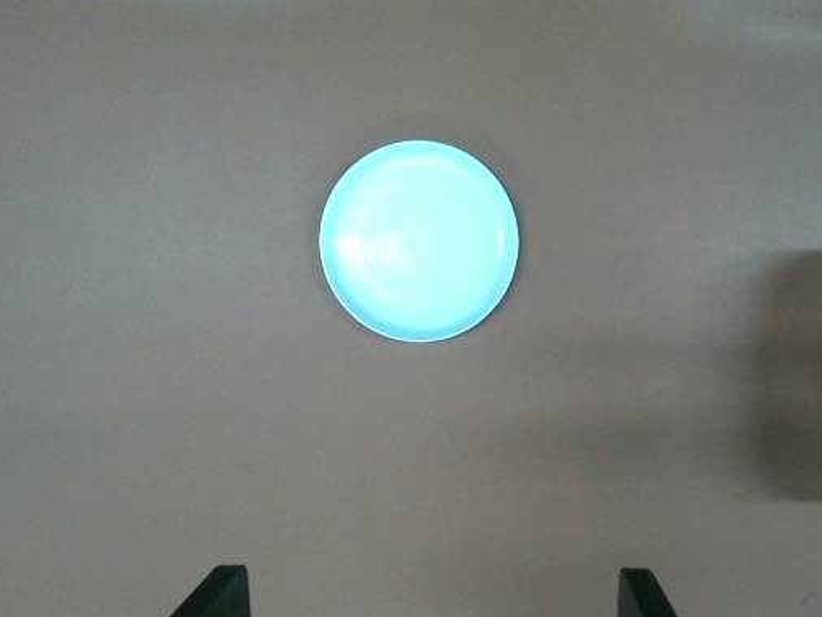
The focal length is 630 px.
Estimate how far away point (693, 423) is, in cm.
63.4
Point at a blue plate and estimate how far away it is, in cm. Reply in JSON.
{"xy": [419, 225], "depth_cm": 59.4}
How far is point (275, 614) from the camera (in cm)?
64.4
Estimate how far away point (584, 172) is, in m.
0.600
